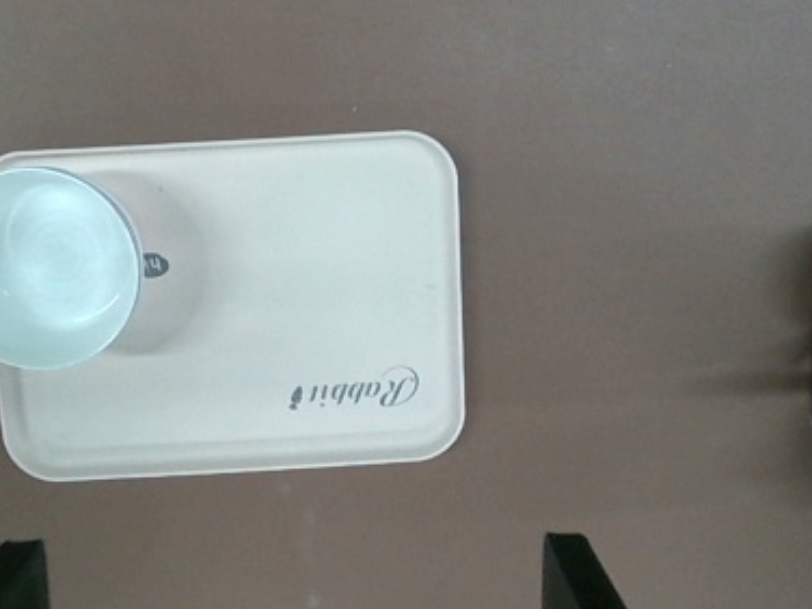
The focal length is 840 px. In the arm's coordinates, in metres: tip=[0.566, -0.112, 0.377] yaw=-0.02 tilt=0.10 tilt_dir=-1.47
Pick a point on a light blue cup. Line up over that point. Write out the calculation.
Light blue cup: at (35, 249)
Spot straight below the gripper: (329, 223)
Error right in the image ≈ -0.182 m
Error up in the image ≈ -0.008 m
Image right, in the arm's axes = (cos(yaw), sin(yaw)) = (cos(-0.02), sin(-0.02)) = (1.000, -0.020)
Image up, in the arm's axes = (-sin(yaw), cos(yaw)) = (0.020, 1.000)
Move = error right · image right + error up · image up = -0.182 · (1.000, -0.020) + (-0.008) · (0.020, 1.000) = (-0.182, -0.004) m
Target = tip + move = (0.566, -0.112) + (-0.182, -0.004) = (0.384, -0.116) m
Length of the move = √((-0.182)² + (-0.004)²) = 0.182 m
Already lined up (within 0.02 m)? 0.182 ≥ 0.02, so no
